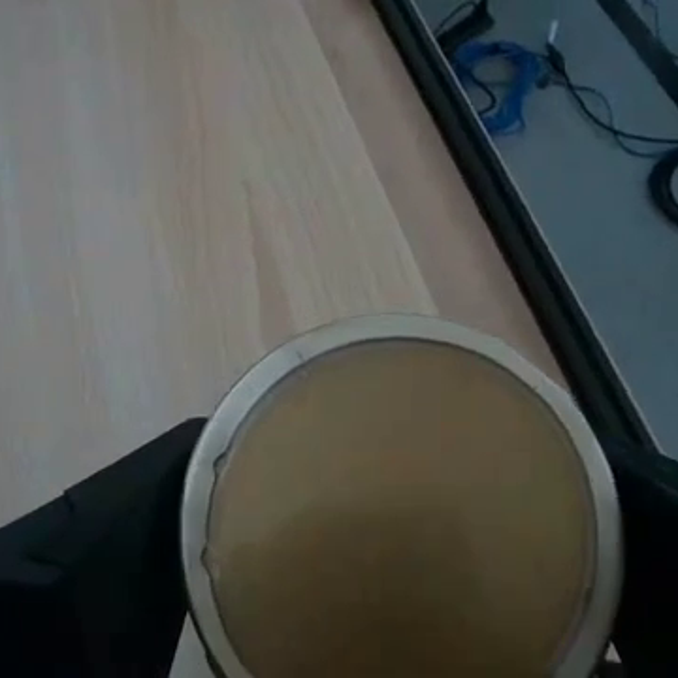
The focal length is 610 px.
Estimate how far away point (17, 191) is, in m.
0.24
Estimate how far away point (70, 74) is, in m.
0.26
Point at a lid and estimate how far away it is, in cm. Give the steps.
Pixel: (402, 530)
Opposite edges: (185, 497), (614, 497)
Size in pixels = 614 - 185 = 429 px
Real size ≈ 5.6 cm
Depth = focal length × real size / size in pixels = 610 × 5.6 / 429 = 8.0 cm
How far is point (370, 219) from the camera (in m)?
0.23
